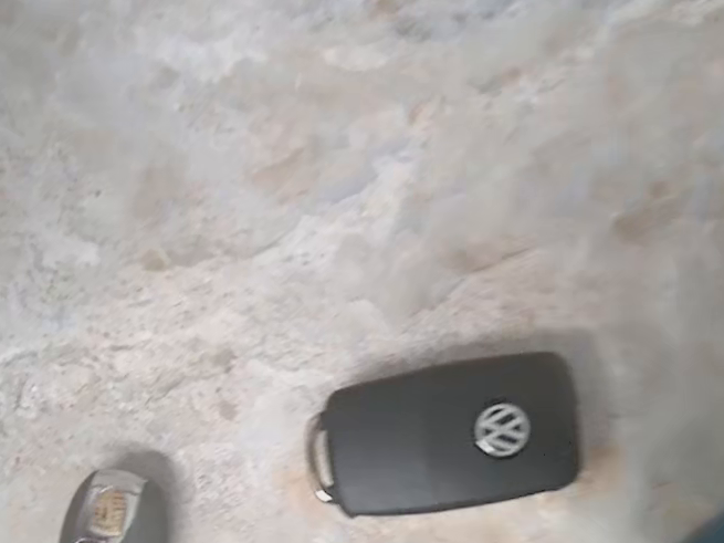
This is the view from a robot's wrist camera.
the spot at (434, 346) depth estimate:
205 mm
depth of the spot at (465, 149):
214 mm
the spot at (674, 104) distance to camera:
202 mm
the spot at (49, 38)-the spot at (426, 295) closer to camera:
the spot at (426, 295)
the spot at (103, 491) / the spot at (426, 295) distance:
105 mm
